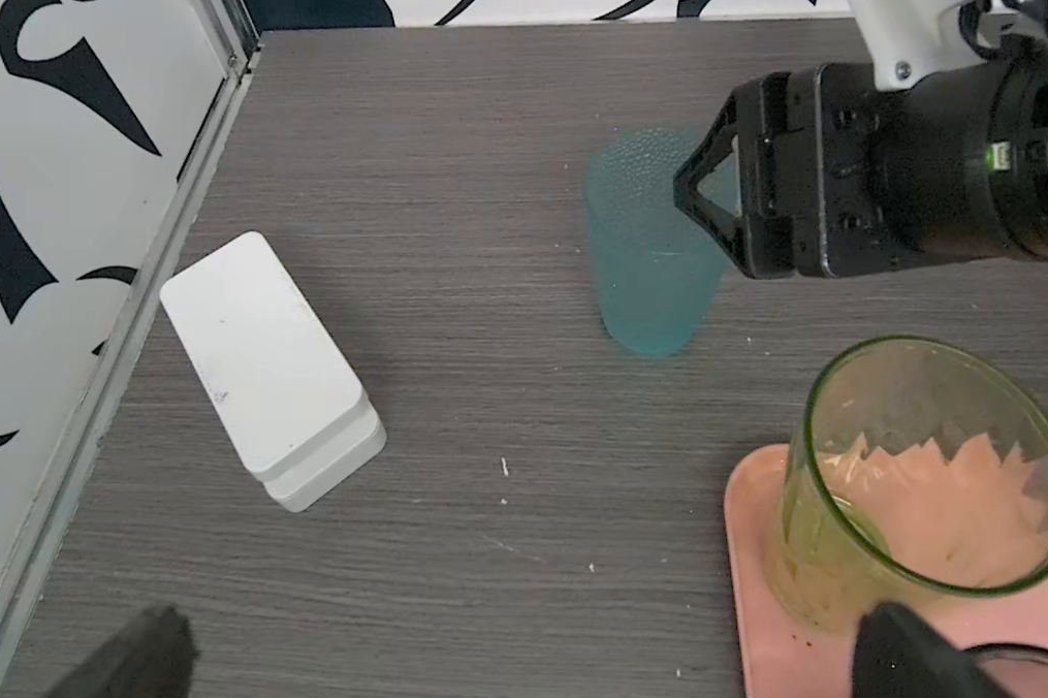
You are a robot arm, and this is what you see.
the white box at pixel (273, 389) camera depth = 14.3 in
